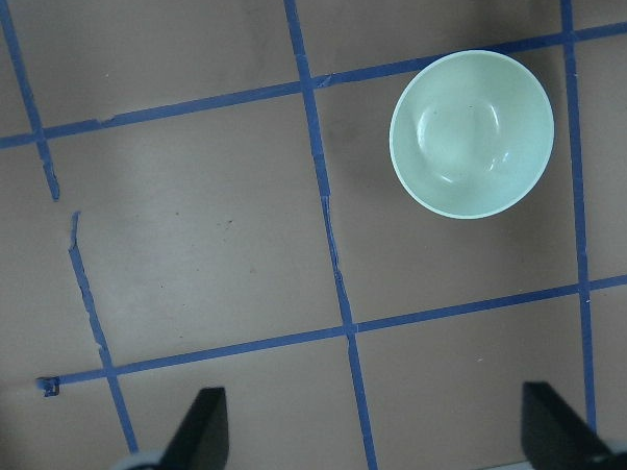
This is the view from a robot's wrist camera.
Laterally, the pale green bowl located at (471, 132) lies away from the gripper tips by 112 millimetres right.
Looking through the wrist camera, the vertical separation between the gripper's forward line and the pale green bowl is 106 millimetres up.
In the pointing direction, the distance still to close between the jaws and the pale green bowl is 299 millimetres.
